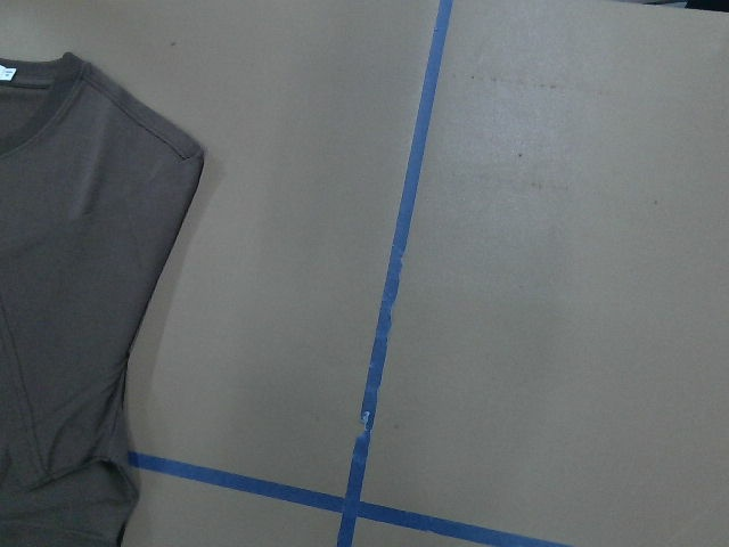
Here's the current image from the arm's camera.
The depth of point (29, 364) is 39.0 cm.
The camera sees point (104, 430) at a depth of 37.4 cm.
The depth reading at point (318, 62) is 41.9 cm.
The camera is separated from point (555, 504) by 34.2 cm.
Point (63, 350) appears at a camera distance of 39.0 cm.
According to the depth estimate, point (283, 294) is 38.5 cm from the camera.
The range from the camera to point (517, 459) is 34.9 cm.
